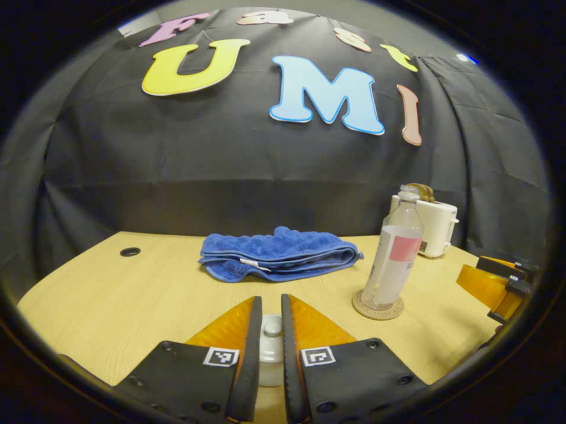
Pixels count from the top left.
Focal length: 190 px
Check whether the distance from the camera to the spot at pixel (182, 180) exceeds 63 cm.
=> no
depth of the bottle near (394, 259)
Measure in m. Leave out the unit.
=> 0.211
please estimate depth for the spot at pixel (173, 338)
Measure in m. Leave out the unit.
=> 0.155
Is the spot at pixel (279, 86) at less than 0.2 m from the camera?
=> no
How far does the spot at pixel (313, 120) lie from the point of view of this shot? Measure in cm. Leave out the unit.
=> 49.5
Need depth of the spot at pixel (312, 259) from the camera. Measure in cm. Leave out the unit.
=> 37.7
